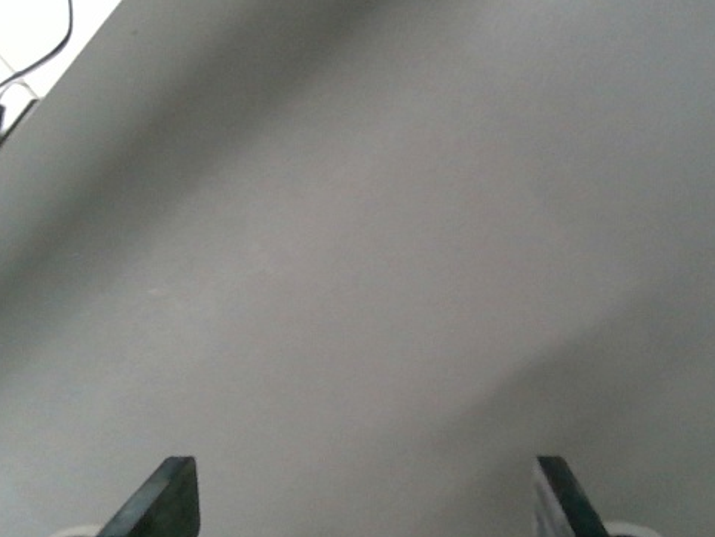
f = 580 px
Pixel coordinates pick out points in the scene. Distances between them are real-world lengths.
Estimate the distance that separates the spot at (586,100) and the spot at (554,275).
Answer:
17.5 centimetres
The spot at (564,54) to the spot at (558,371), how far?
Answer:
32.3 centimetres
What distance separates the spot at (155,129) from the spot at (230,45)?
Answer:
12.8 centimetres
